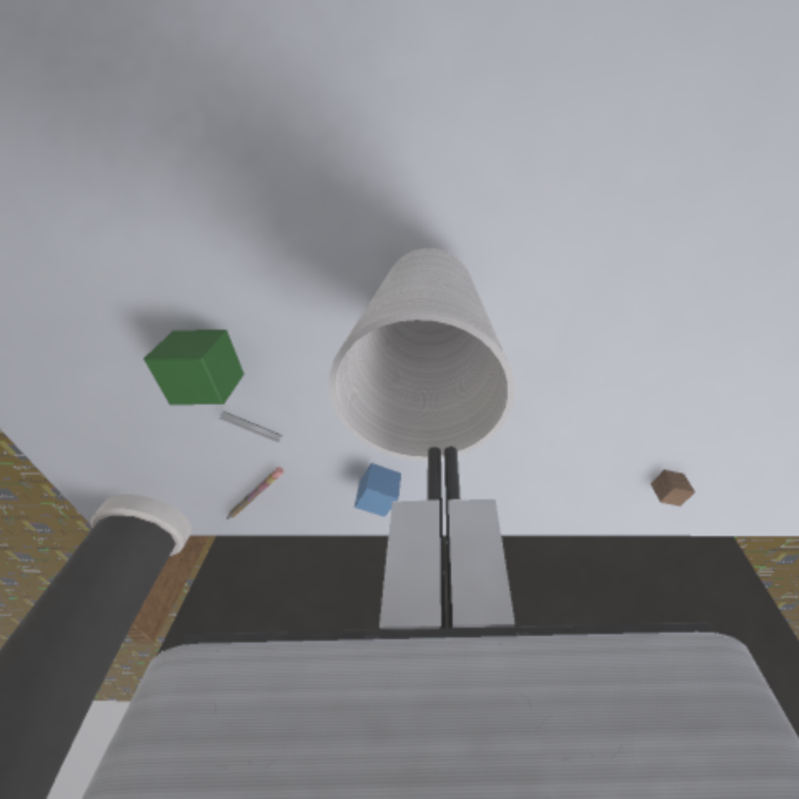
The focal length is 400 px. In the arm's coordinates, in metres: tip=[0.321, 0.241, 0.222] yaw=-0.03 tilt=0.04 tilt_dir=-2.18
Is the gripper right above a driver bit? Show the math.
Driver bit: at (250, 426)
Going straight down, the gripper lands at: (443, 299)
Error right in the image ≈ -0.167 m
Error up in the image ≈ -0.113 m
Image right, in the arm's axes = (cos(yaw), sin(yaw)) = (cos(-0.03), sin(-0.03)) = (1.000, -0.030)
Image up, in the arm's axes = (-sin(yaw), cos(yaw)) = (0.030, 1.000)
Move = error right * image right + error up * image up = -0.167 * (1.000, -0.030) + (-0.113) * (0.030, 1.000) = (-0.170, -0.108) m
Target = tip + move = (0.321, 0.241) + (-0.170, -0.108) = (0.151, 0.133) m
Distance to move = sqrt((-0.170)^2 + (-0.108)^2) = 0.201 m
Lined up (within 0.02 m)? 0.201 >= 0.02, so no
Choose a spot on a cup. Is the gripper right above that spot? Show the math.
Cup: at (423, 363)
Going straight down, the gripper lands at: (443, 299)
Error right in the image ≈ -0.013 m
Error up in the image ≈ -0.026 m
Image right, in the arm's axes = (cos(yaw), sin(yaw)) = (cos(-0.03), sin(-0.03)) = (1.000, -0.030)
Image up, in the arm's axes = (-sin(yaw), cos(yaw)) = (0.030, 1.000)
Move = error right * image right + error up * image up = -0.013 * (1.000, -0.030) + (-0.026) * (0.030, 1.000) = (-0.014, -0.026) m
Target = tip + move = (0.321, 0.241) + (-0.014, -0.026) = (0.307, 0.215) m
Distance to move = sqrt((-0.014)^2 + (-0.026)^2) = 0.030 m
Lined up (within 0.02 m)? 0.030 >= 0.02, so no
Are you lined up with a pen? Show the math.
Pen: at (255, 491)
Going straight down, the gripper lands at: (443, 299)
Error right in the image ≈ -0.188 m
Error up in the image ≈ -0.198 m
Image right, in the arm's axes = (cos(yaw), sin(yaw)) = (cos(-0.03), sin(-0.03)) = (1.000, -0.030)
Image up, in the arm's axes = (-sin(yaw), cos(yaw)) = (0.030, 1.000)
Move = error right * image right + error up * image up = -0.188 * (1.000, -0.030) + (-0.198) * (0.030, 1.000) = (-0.194, -0.192) m
Target = tip + move = (0.321, 0.241) + (-0.194, -0.192) = (0.127, 0.049) m
Distance to move = sqrt((-0.194)^2 + (-0.192)^2) = 0.273 m
Lined up (within 0.02 m)? 0.273 >= 0.02, so no
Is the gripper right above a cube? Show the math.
Cube: at (673, 488)
Going straight down, the gripper lands at: (443, 299)
Error right in the image ≈ 0.203 m
Error up in the image ≈ -0.177 m
Image right, in the arm's axes = (cos(yaw), sin(yaw)) = (cos(-0.03), sin(-0.03)) = (1.000, -0.030)
Image up, in the arm's axes = (-sin(yaw), cos(yaw)) = (0.030, 1.000)
Move = error right * image right + error up * image up = 0.203 * (1.000, -0.030) + (-0.177) * (0.030, 1.000) = (0.198, -0.183) m
Target = tip + move = (0.321, 0.241) + (0.198, -0.183) = (0.519, 0.058) m
Distance to move = sqrt(0.198^2 + (-0.183)^2) = 0.270 m
Lined up (within 0.02 m)? 0.270 >= 0.02, so no
